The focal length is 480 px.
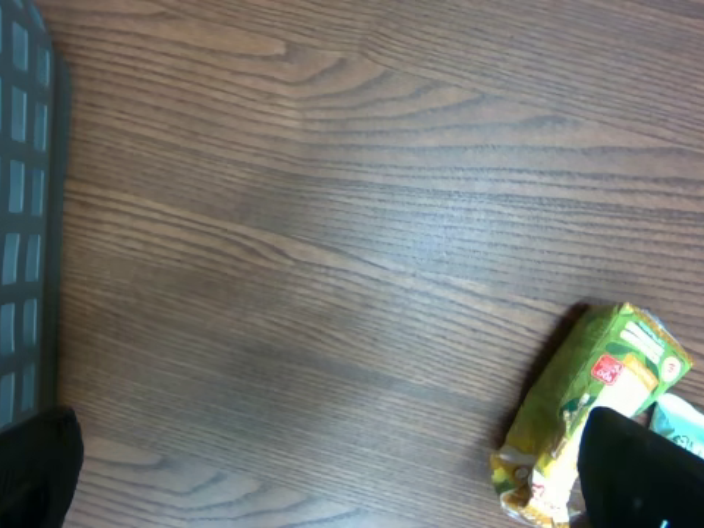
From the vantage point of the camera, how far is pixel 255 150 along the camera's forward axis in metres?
0.308

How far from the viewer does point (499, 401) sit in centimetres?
31.8

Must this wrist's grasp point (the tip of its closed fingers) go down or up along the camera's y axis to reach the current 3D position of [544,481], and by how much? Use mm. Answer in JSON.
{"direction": "down", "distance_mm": 82}

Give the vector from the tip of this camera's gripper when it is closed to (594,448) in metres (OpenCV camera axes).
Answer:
(0.049, -0.002, -0.009)

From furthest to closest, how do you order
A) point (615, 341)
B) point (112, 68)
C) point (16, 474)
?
point (112, 68) > point (615, 341) > point (16, 474)

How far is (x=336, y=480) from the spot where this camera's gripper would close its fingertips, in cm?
24.5

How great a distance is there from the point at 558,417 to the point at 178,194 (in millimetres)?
267

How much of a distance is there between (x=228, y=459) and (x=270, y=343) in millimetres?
83

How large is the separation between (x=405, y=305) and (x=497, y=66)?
16.6cm

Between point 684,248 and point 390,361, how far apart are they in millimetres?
205

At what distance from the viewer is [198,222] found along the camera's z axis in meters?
0.307

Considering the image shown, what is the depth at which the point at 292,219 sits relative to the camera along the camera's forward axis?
1.017 ft

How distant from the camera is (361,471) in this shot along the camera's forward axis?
31.5 centimetres

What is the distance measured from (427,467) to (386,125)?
22.6 cm

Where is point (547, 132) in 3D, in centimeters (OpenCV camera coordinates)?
(12.6, -8.5, 31.6)

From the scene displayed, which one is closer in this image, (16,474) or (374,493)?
(16,474)

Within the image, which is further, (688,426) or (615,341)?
(688,426)

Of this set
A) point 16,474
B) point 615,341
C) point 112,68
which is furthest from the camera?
point 112,68

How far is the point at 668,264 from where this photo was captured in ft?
1.053

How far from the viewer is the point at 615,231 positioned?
1.047ft

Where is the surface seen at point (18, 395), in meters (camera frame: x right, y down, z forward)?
(-0.182, 0.072, 0.247)

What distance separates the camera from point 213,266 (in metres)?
0.308

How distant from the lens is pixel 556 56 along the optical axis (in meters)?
0.316

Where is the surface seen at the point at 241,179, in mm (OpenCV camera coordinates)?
(-73, -55, 308)

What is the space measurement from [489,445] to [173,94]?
31.0cm

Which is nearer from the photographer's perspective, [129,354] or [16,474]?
[16,474]

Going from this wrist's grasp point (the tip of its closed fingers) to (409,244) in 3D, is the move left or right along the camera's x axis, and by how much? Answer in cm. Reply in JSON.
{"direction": "right", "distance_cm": 4.4}
